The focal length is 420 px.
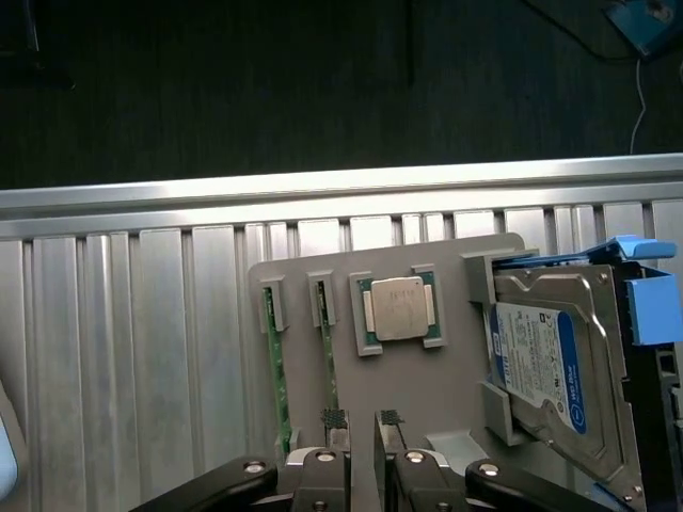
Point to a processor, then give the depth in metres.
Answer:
[397, 309], 0.294 metres

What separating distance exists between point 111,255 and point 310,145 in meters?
0.92

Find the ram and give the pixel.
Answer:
[328,357]

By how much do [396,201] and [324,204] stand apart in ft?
0.18

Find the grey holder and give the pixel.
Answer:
(427, 396)

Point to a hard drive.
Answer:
[539,368]

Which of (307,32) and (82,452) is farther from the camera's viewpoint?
(307,32)

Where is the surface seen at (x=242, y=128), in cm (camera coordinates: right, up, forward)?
(-27.3, 37.0, 116.9)

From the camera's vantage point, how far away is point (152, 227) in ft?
1.03

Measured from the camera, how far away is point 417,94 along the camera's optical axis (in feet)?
3.93

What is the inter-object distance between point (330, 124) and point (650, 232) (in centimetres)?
96.5

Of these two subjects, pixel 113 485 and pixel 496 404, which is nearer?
pixel 496 404

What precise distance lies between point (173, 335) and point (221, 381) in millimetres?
50

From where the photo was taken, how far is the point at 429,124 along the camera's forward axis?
119.3 centimetres

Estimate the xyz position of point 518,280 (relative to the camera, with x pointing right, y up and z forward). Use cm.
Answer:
(10.4, -1.1, 24.5)

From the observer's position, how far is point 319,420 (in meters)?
0.30

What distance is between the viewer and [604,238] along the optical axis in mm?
327

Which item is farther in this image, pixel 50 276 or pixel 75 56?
pixel 75 56

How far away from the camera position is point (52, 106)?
3.775 feet

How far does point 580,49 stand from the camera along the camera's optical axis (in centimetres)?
123.8

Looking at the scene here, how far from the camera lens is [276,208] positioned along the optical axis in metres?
0.32
